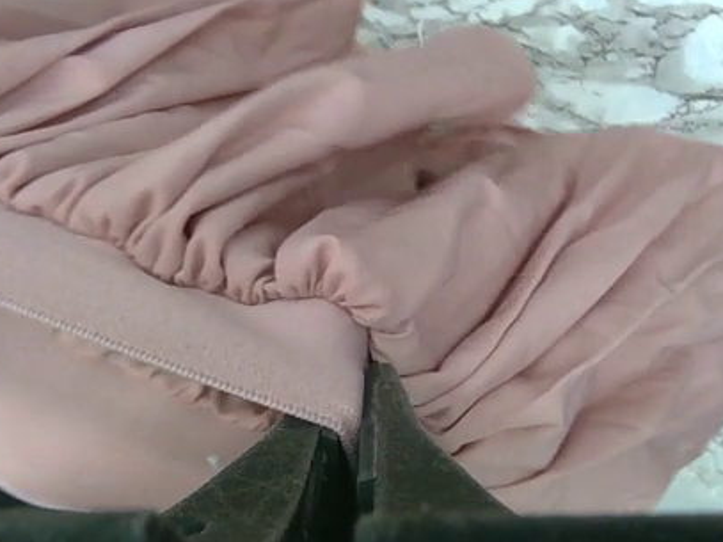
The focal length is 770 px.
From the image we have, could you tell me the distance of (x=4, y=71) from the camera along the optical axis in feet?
0.565

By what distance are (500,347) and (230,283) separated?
0.194ft

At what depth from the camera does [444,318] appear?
6.41 inches

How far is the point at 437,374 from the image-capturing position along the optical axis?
0.531 ft

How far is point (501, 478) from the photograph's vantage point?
0.166 m

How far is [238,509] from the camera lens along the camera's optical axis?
7.8 cm

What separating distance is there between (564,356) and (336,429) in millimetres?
82

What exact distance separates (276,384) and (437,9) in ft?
1.315

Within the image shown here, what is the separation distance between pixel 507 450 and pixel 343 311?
49 mm

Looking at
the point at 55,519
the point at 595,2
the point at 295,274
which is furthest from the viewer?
the point at 595,2

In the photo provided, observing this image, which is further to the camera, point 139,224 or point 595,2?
point 595,2

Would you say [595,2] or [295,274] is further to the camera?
[595,2]

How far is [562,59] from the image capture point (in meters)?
0.461

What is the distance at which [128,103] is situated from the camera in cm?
18.1

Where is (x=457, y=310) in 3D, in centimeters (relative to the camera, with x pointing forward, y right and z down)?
(16.5, 2.1, 0.8)

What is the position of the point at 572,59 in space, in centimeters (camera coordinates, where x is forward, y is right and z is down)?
(45.9, 12.7, -12.7)

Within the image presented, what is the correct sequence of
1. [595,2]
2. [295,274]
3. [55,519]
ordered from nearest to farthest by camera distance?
[55,519]
[295,274]
[595,2]

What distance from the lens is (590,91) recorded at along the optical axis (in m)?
0.458

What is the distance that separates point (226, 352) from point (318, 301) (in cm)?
2.7

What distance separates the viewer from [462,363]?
0.536ft

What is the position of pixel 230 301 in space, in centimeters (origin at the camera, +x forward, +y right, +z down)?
(15.4, -2.6, 0.6)

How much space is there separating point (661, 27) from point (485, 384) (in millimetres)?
361
